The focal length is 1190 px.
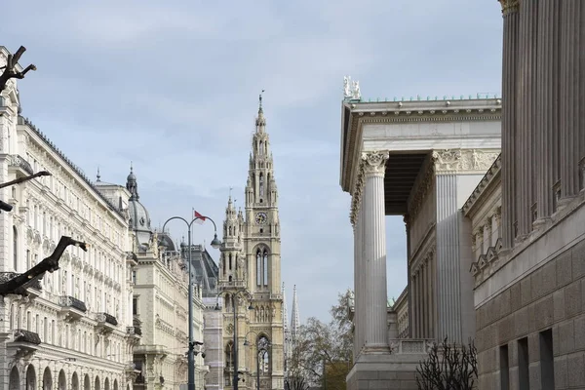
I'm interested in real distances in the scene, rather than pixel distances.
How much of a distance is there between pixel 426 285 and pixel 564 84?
4793cm

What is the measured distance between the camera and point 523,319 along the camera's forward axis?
21312 mm

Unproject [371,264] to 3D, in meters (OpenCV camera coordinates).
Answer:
(3.62, 3.18, 54.28)

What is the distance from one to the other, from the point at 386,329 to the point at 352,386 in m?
7.83

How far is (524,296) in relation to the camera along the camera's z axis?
21203 millimetres

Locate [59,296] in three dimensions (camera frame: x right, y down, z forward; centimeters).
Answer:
(-1451, 636, 7431)

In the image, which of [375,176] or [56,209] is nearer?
[375,176]

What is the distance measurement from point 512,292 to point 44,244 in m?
51.6

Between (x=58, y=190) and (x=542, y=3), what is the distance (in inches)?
2211

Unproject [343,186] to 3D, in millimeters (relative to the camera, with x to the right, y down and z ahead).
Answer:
(3374, -546, 78500)

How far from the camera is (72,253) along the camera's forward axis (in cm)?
7831

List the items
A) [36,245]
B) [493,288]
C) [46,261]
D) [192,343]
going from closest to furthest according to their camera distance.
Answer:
[46,261]
[493,288]
[192,343]
[36,245]

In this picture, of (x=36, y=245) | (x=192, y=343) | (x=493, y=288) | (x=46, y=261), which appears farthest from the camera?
(x=36, y=245)

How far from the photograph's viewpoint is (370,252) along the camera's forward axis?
54.4m

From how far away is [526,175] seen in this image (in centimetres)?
2416

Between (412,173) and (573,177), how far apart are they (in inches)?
1819

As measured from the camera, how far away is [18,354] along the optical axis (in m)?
62.6

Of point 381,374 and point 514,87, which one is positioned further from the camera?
point 381,374

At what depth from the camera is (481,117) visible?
178ft

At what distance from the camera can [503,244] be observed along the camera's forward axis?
84.6ft

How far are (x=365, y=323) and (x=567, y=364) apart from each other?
37.3 metres

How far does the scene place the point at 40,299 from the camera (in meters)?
68.4

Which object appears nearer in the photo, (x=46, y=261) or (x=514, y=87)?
(x=46, y=261)
